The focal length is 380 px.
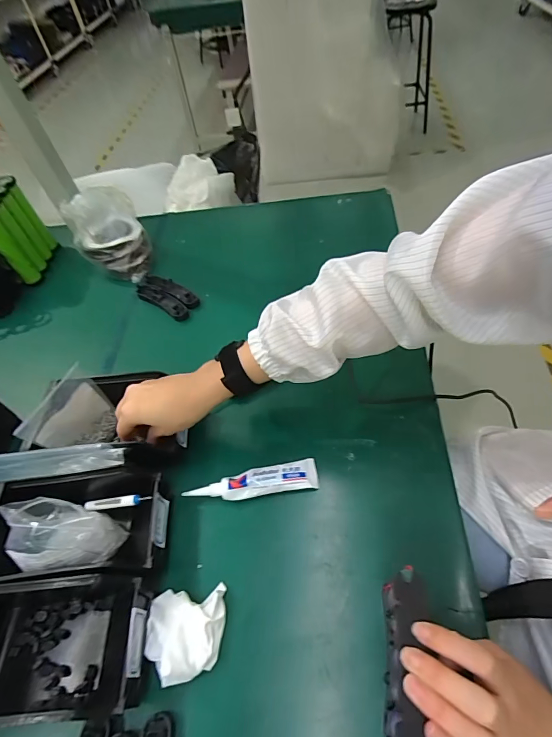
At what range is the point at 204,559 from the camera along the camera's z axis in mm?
401

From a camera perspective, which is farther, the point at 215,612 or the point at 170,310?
the point at 170,310

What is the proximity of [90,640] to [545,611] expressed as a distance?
43.5cm

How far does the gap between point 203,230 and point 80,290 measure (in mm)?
272

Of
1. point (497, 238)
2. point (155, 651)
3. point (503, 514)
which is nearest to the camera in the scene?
point (497, 238)

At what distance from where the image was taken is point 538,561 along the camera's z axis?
1.126 ft

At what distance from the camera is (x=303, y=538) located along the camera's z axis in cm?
39.6

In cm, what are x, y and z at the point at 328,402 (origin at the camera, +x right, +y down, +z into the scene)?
(6.8, 4.5, 48.7)

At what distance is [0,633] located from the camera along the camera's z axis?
451mm

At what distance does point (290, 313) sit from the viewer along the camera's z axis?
1.263 feet

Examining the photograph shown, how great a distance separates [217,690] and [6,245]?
31.05 inches

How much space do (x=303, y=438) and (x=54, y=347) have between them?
0.541 metres

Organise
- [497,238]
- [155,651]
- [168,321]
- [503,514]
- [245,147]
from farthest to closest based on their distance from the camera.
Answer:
[245,147], [168,321], [503,514], [155,651], [497,238]

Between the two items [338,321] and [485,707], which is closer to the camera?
[485,707]

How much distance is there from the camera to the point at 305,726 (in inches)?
11.76

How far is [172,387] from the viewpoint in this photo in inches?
16.46

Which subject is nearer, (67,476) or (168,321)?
(67,476)

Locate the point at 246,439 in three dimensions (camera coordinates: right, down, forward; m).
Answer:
(-0.036, 0.091, 0.476)

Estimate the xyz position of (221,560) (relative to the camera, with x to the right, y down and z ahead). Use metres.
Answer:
(-0.057, 0.205, 0.397)

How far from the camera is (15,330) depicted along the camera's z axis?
0.718m

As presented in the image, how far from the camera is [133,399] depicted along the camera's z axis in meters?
0.424

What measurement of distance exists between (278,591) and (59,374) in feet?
2.026

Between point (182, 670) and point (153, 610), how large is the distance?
6.5 cm
